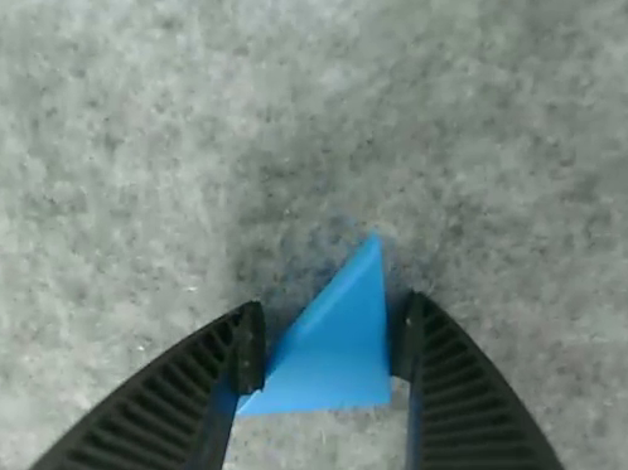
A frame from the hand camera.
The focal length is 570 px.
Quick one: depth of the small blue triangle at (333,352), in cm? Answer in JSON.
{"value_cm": 11.5}
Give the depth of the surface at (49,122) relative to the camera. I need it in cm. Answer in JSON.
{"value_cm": 11.1}
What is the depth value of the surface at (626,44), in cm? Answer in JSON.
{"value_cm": 10.6}
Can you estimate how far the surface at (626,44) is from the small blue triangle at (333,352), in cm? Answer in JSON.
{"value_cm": 8.0}
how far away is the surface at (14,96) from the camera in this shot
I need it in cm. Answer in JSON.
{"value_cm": 11.0}
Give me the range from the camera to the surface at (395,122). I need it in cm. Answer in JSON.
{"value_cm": 11.1}
